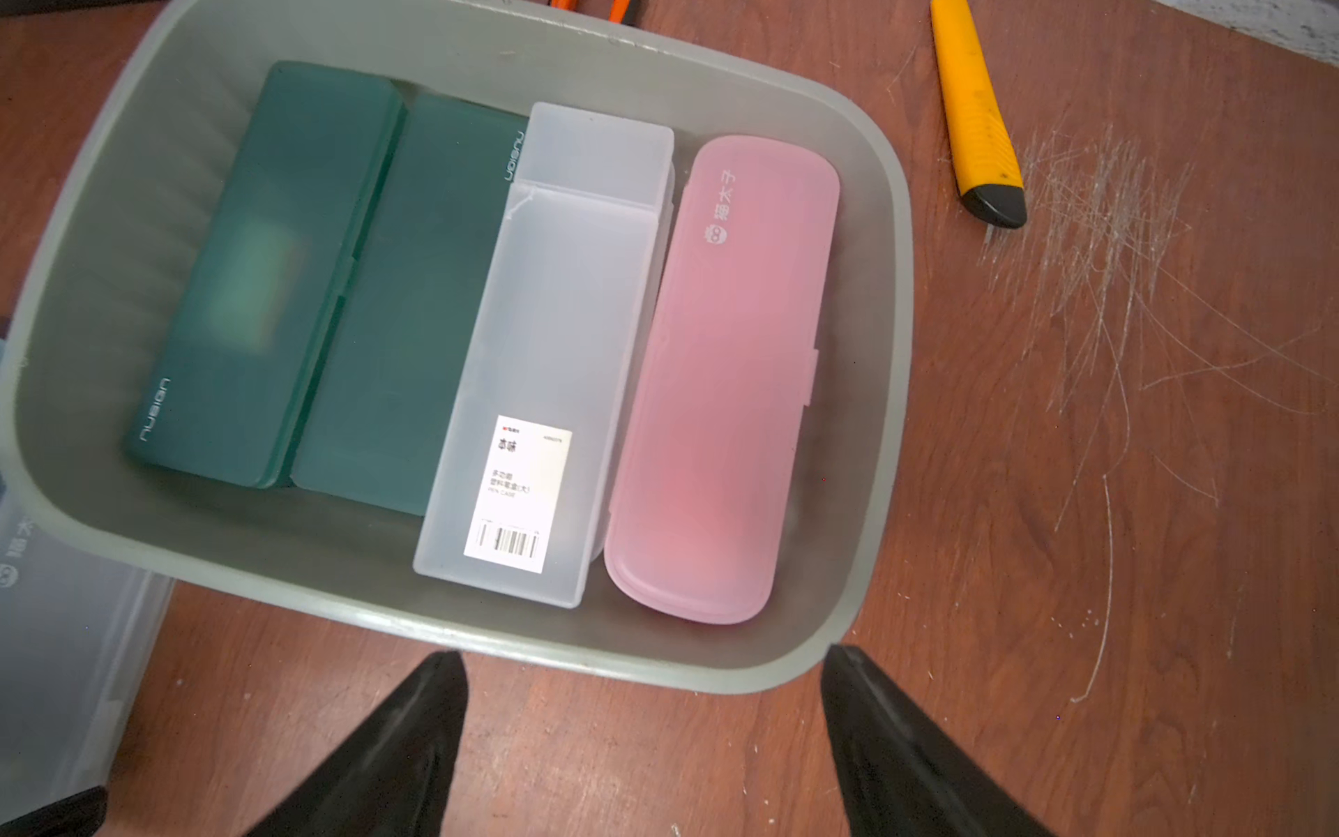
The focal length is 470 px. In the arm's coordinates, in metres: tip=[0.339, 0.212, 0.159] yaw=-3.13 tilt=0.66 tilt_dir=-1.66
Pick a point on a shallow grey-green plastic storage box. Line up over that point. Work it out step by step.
Shallow grey-green plastic storage box: pixel (304, 550)
Where the gripper would land: (633, 592)
Offset right in the image ≈ -0.140 m
Offset up in the image ≈ 0.015 m
Image right, in the arm's axes = (cos(yaw), sin(yaw)) = (cos(-3.13), sin(-3.13)) = (-1.000, -0.012)
Image up, in the arm's axes = (-sin(yaw), cos(yaw)) = (0.012, -1.000)
Move = offset right * image right + offset up * image up = -0.140 * (-1.000, -0.012) + 0.015 * (0.012, -1.000) = (0.140, -0.013) m
Goal = tip + move = (0.339, 0.212) + (0.140, -0.013) = (0.479, 0.199) m
Distance to move = sqrt(0.140^2 + (-0.013)^2) = 0.141 m
Lined up already (within 0.02 m)? 0.141 >= 0.02, so no
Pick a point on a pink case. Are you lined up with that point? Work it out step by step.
Pink case: pixel (732, 356)
Where the gripper would land: (633, 592)
Offset right in the image ≈ 0.043 m
Offset up in the image ≈ 0.099 m
Image right, in the arm's axes = (cos(yaw), sin(yaw)) = (cos(-3.13), sin(-3.13)) = (-1.000, -0.012)
Image up, in the arm's axes = (-sin(yaw), cos(yaw)) = (0.012, -1.000)
Move = offset right * image right + offset up * image up = 0.043 * (-1.000, -0.012) + 0.099 * (0.012, -1.000) = (-0.042, -0.100) m
Goal = tip + move = (0.339, 0.212) + (-0.042, -0.100) = (0.297, 0.112) m
Distance to move = sqrt((-0.042)^2 + (-0.100)^2) = 0.108 m
Lined up (within 0.02 m)? 0.108 >= 0.02, so no
